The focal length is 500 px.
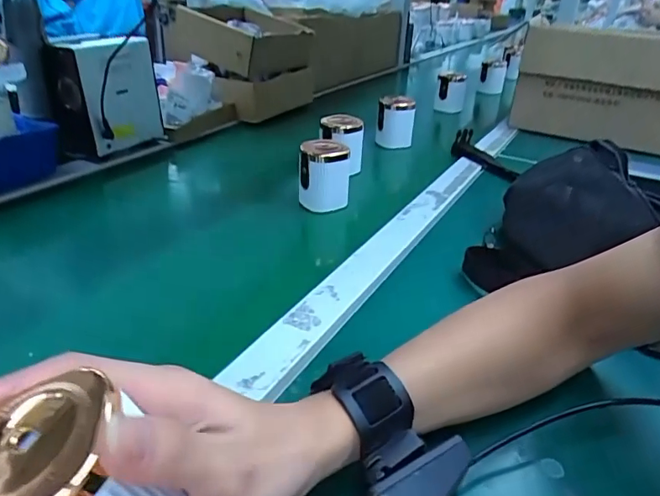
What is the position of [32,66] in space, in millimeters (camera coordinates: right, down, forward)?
(-379, -230, 636)

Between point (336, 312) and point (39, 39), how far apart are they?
1.720 ft

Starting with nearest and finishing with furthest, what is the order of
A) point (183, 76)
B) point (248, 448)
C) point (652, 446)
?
point (248, 448) < point (652, 446) < point (183, 76)

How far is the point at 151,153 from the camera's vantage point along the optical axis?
0.73 m

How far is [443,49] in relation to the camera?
6.943 ft

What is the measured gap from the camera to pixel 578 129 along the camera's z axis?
89.4 centimetres

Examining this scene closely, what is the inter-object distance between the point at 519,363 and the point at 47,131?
0.61m

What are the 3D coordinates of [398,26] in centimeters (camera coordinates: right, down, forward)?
(20.1, -64.9, 146.7)

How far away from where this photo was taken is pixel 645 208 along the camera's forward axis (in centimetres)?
45.3

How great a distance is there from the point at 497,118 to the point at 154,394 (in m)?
1.27

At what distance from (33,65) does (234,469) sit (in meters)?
0.65

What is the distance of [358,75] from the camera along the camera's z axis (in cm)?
129.0

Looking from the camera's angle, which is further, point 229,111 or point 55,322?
point 229,111

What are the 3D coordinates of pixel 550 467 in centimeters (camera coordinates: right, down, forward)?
(13.2, 13.1, 29.8)

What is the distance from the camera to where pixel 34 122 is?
639mm

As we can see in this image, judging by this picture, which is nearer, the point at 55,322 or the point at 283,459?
the point at 283,459

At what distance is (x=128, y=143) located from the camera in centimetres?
69.8

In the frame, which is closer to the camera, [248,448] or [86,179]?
[248,448]

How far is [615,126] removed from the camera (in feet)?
2.90

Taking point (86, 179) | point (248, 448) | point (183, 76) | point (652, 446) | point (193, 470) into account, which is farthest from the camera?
point (183, 76)

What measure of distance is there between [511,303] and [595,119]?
70.3cm

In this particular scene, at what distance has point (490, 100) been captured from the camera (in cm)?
126.2

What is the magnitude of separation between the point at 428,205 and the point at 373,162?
20.8 centimetres
